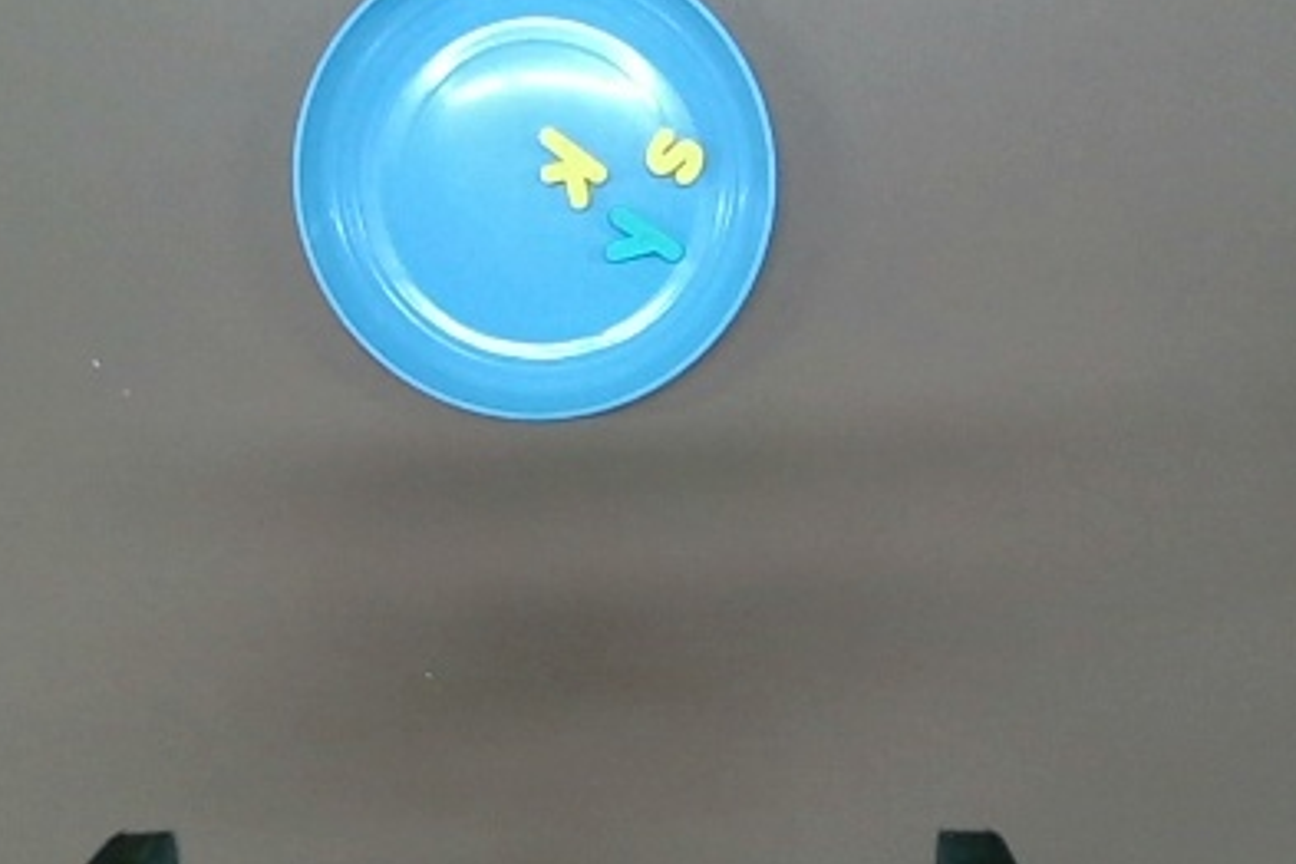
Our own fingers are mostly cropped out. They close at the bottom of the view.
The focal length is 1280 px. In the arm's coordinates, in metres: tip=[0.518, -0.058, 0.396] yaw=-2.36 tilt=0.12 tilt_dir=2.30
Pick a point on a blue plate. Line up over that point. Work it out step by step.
Blue plate: at (535, 133)
Spot straight below the gripper: (624, 337)
Offset right in the image ~ -0.036 m
Offset up in the image ~ 0.086 m
Image right, in the arm's axes = (cos(yaw), sin(yaw)) = (cos(-2.36), sin(-2.36)) = (-0.710, -0.704)
Image up, in the arm's axes = (-sin(yaw), cos(yaw)) = (0.704, -0.710)
Move = offset right * image right + offset up * image up = -0.036 * (-0.710, -0.704) + 0.086 * (0.704, -0.710) = (0.086, -0.036) m
Goal = tip + move = (0.518, -0.058) + (0.086, -0.036) = (0.604, -0.094) m
Distance to move = sqrt(0.086**2 + (-0.036)**2) = 0.093 m
Lined up before the move (within 0.02 m)? 0.093 >= 0.02, so no
